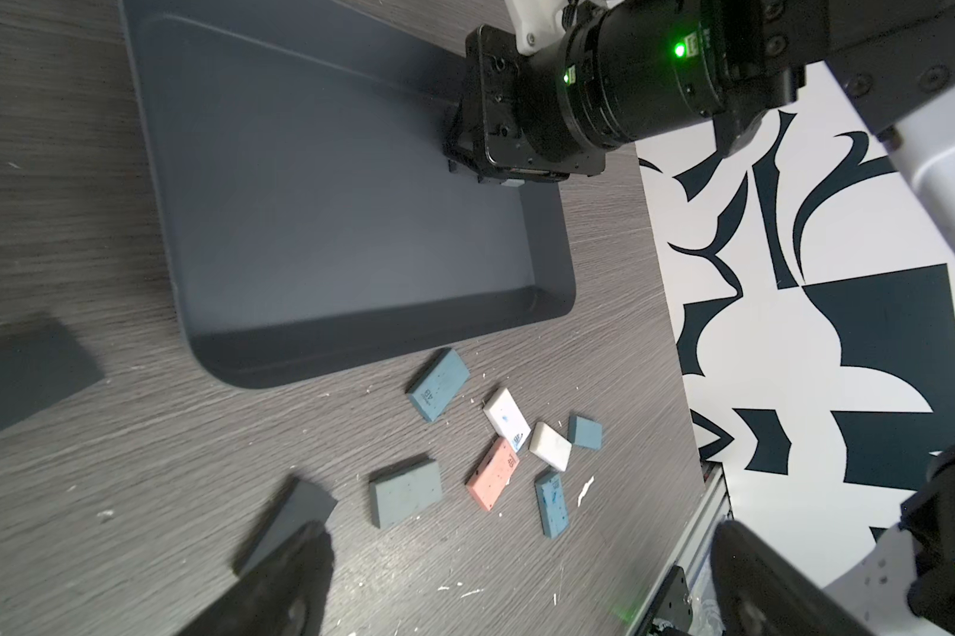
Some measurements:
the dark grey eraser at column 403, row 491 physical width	2.8 centimeters
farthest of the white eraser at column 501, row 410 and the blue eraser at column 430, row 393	the white eraser
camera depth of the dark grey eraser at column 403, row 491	24.6 centimeters
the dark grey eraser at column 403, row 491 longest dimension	4.6 centimeters
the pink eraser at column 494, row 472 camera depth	30.3 centimeters
